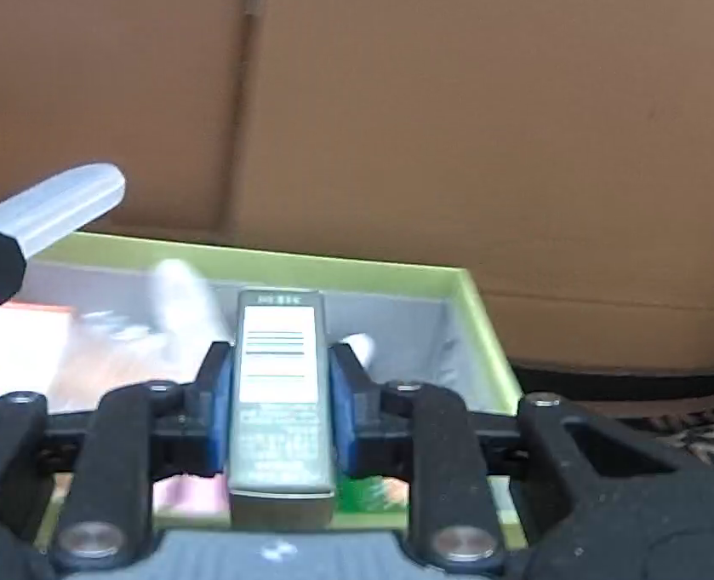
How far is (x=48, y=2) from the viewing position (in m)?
0.24

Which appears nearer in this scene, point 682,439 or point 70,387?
point 70,387

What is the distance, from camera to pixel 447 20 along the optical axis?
27.0 cm

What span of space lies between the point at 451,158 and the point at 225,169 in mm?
112

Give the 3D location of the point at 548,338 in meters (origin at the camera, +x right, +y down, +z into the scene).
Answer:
(0.118, 0.032, 0.379)

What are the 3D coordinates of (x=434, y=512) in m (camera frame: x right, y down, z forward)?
(0.009, 0.025, 0.067)

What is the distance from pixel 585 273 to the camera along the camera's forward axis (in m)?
0.36

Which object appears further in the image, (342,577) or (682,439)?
(682,439)

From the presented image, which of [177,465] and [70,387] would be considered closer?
[177,465]

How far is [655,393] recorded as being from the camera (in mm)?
417

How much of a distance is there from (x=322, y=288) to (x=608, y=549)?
0.849 ft

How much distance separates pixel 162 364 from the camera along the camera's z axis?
0.882ft

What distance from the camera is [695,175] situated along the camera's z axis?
33.1 cm

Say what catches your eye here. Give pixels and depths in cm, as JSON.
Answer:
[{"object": "cardboard wall", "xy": [531, 36], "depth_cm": 27.8}, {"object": "small olive carton", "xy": [280, 393], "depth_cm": 11.1}]

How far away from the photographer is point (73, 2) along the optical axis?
0.25 metres

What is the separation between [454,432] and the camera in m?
0.09

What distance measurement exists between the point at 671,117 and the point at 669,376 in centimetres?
19.1

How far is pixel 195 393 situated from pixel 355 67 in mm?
212
